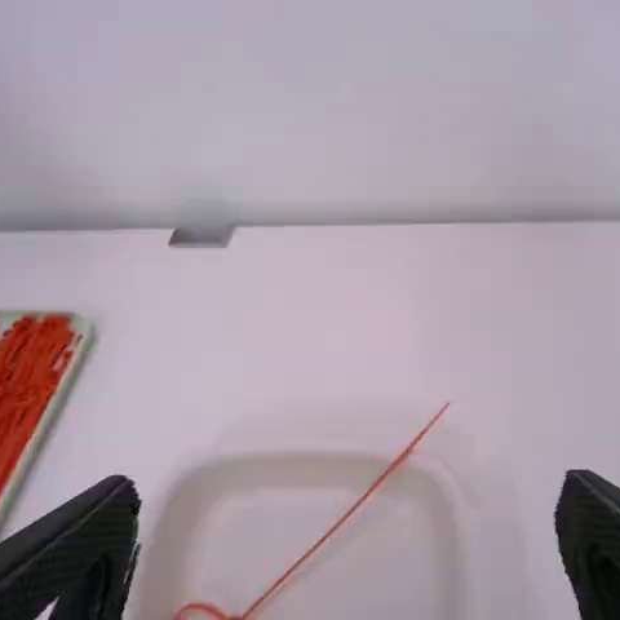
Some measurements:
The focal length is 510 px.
What is the full left/right, up/down, forward/back move of the jaws toward the white bowl near (450, 505), in centimeters? Tell me briefly. Answer: 5.9 centimeters right, 15.9 centimeters down and 15.0 centimeters forward in the hand's frame.
